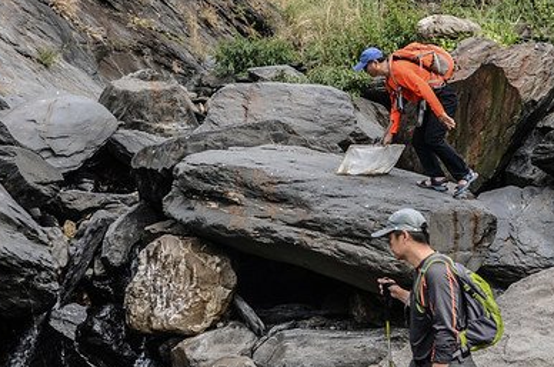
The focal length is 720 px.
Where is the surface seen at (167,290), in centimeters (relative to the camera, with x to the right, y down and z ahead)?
(-92, 89, 609)

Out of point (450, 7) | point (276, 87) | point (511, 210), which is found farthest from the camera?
point (450, 7)

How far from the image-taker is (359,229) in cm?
560

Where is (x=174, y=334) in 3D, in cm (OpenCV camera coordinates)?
(-85, 124, 604)

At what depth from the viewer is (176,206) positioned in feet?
20.8

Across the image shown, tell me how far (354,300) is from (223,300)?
1.09 meters

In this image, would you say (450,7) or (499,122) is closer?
(499,122)

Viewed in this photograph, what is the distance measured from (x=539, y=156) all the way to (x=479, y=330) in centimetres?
365

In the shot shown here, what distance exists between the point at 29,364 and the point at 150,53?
824 centimetres

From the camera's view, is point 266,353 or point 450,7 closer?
point 266,353

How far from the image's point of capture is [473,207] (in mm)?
5722

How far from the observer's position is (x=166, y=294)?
6.08 meters

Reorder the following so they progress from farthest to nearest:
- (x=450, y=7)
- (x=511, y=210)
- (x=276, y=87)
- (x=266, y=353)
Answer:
(x=450, y=7), (x=276, y=87), (x=511, y=210), (x=266, y=353)

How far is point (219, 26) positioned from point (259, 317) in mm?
10711

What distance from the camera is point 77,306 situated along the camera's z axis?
6552 millimetres

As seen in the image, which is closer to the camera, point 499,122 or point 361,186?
point 361,186

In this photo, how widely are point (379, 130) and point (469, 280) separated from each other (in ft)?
16.9

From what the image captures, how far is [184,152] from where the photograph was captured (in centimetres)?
690

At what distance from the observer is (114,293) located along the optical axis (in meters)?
6.64

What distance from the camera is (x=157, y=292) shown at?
20.0 ft

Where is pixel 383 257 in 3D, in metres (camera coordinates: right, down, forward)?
(0.79, 0.55, 5.51)

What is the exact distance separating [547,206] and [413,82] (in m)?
2.07

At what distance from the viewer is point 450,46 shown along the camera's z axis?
380 inches
